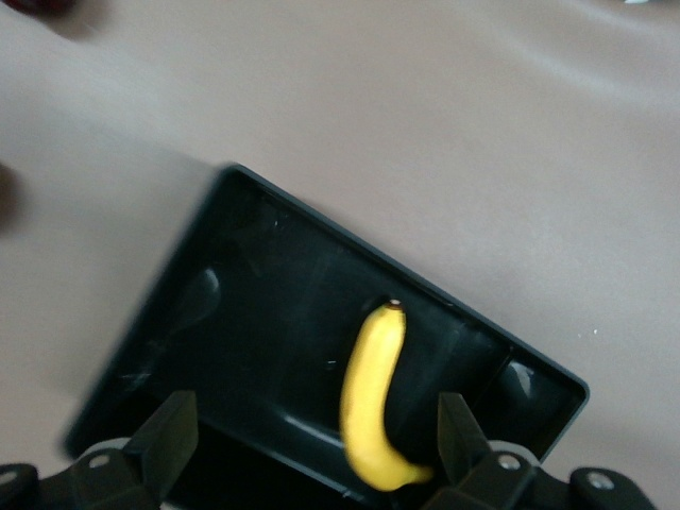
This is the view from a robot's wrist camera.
What's the z-distance of the banana @ [374, 459] from the camera (mm)?
Answer: 370
Where does the banana @ [374, 459] sit laterally compared with the fingertips (mm)?
Answer: 38 to the right
